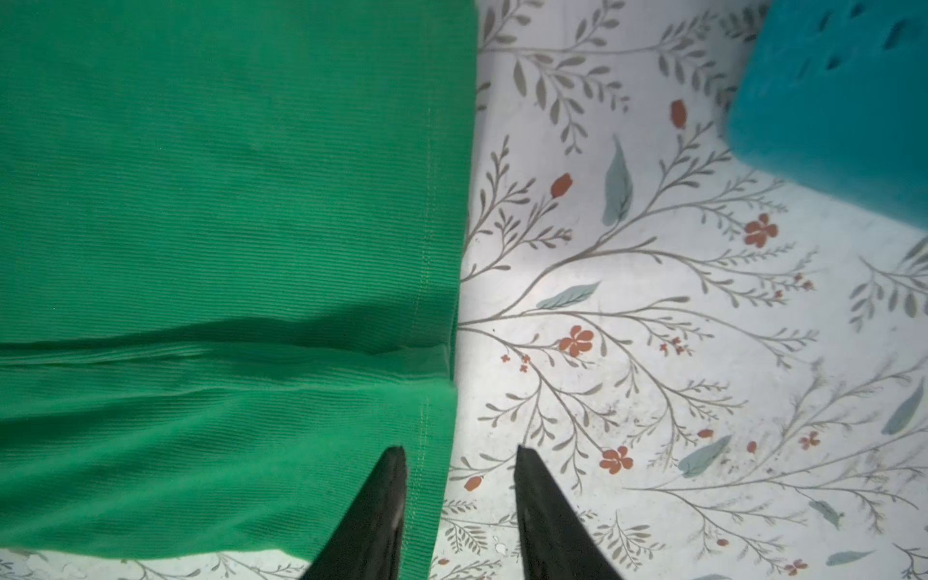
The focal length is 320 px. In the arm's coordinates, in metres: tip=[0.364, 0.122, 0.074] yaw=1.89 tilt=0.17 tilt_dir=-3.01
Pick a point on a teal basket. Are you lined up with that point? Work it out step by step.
Teal basket: at (829, 109)
Spot straight below the gripper: (453, 366)
Error right in the picture ~ 0.094 m
Error up in the picture ~ 0.090 m
Picture right, in the arm's axes = (cos(yaw), sin(yaw)) = (cos(1.89), sin(1.89)) = (-0.314, 0.949)
Picture up, in the arm's axes = (-sin(yaw), cos(yaw)) = (-0.949, -0.314)
Move = error right * picture right + error up * picture up = 0.094 * (-0.314, 0.949) + 0.090 * (-0.949, -0.314) = (-0.115, 0.061) m
Target = tip + move = (0.364, 0.122) + (-0.115, 0.061) = (0.249, 0.183) m
Distance to move = sqrt((-0.115)**2 + 0.061**2) = 0.130 m
Lined up (within 0.02 m)? 0.130 >= 0.02, so no
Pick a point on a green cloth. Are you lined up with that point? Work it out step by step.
Green cloth: at (236, 146)
Spot straight below the gripper: (453, 366)
Error right in the picture ~ -0.078 m
Error up in the picture ~ 0.085 m
Picture right, in the arm's axes = (cos(yaw), sin(yaw)) = (cos(1.89), sin(1.89)) = (-0.314, 0.949)
Picture up, in the arm's axes = (-sin(yaw), cos(yaw)) = (-0.949, -0.314)
Move = error right * picture right + error up * picture up = -0.078 * (-0.314, 0.949) + 0.085 * (-0.949, -0.314) = (-0.056, -0.101) m
Target = tip + move = (0.364, 0.122) + (-0.056, -0.101) = (0.308, 0.021) m
Distance to move = sqrt((-0.056)**2 + (-0.101)**2) = 0.115 m
Lined up (within 0.02 m)? 0.115 >= 0.02, so no
